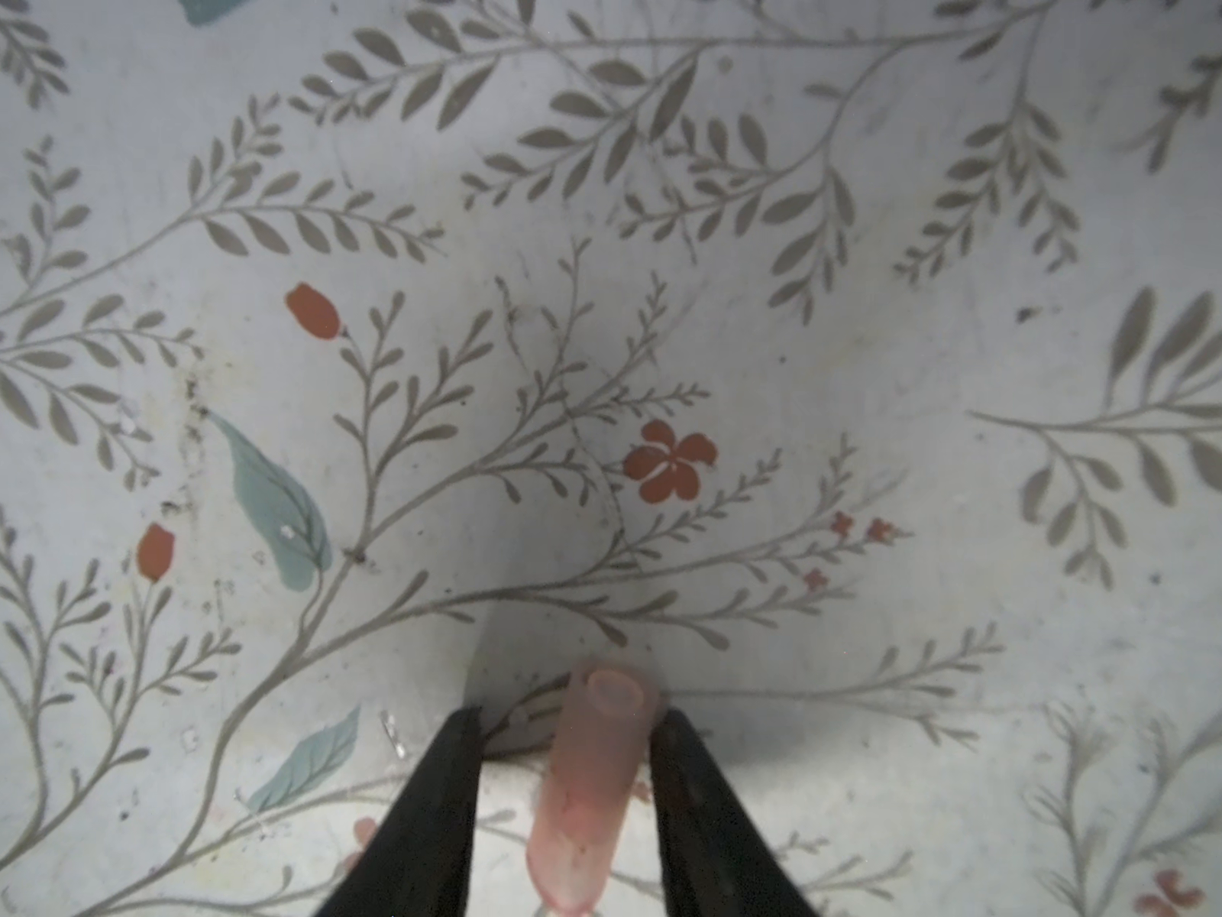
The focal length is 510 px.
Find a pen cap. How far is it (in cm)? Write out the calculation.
Position in the image: (581, 786)
Opposite edges: (542, 776), (629, 801)
Apparent size = √((629 − 542)² + (801 − 776)²) = 91 px
Physical size ≈ 1.6 cm
Depth = focal length × physical size / apparent size = 510 × 1.6 / 91 = 9.0 cm
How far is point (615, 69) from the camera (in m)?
0.08
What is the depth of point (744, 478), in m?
0.09
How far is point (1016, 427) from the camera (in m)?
0.09
